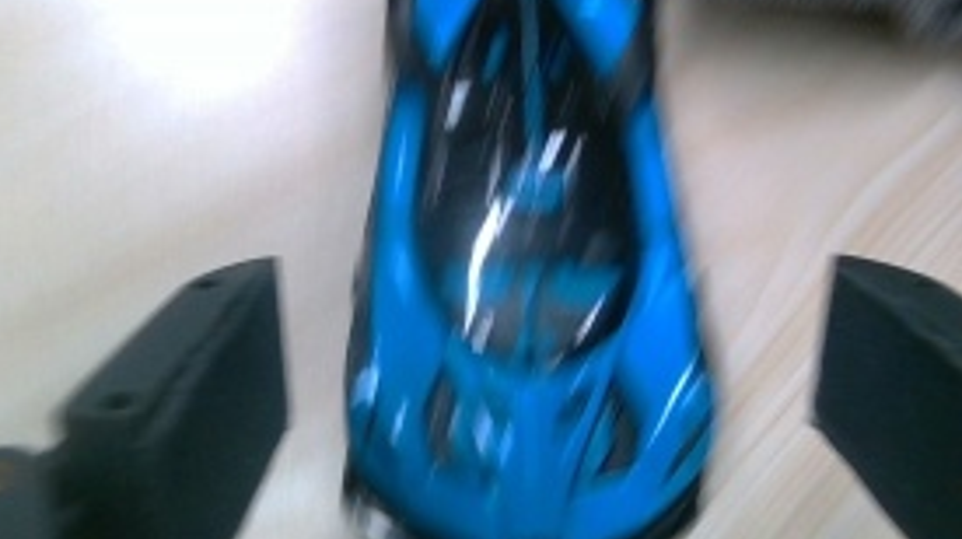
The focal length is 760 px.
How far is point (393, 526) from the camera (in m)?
0.133
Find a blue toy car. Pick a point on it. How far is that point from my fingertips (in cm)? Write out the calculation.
Where the fingertips would meet: at (541, 306), depth ≈ 11.4 cm
Blue toy car: at (529, 386), depth ≈ 13.4 cm
Forward = object depth - fingertip depth = 13.4 - 11.4 = 2.0 cm
Right of the fingertips ≈ 0.0 cm
Down from the fingertips ≈ 1.6 cm
Distance = √(forward² + right² + down²) = √(2.0² + 0.0² + 1.6²) = 2.6 cm
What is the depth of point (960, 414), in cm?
6.6
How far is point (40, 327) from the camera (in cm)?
15.9
